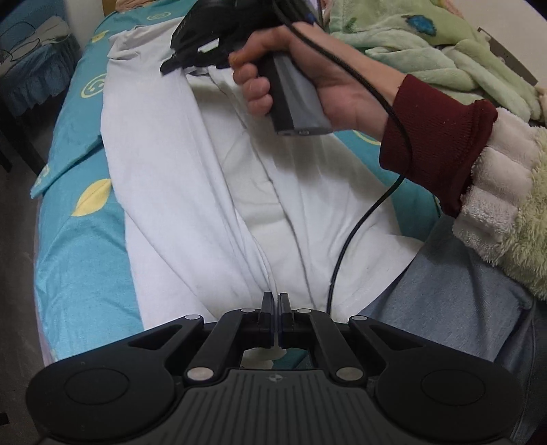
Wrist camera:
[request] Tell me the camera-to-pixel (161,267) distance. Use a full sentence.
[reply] Pixel (161,267) lies at roughly 20.0 cm from the camera.
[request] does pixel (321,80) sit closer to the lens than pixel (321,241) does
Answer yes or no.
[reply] yes
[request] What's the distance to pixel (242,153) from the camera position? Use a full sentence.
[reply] Pixel (242,153) is at a depth of 26.3 cm.
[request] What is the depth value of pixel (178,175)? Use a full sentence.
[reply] The distance between the lens and pixel (178,175) is 22.5 cm.
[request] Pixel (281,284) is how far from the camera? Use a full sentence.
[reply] Pixel (281,284) is at a depth of 21.4 cm.
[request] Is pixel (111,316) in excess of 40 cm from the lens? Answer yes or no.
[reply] no
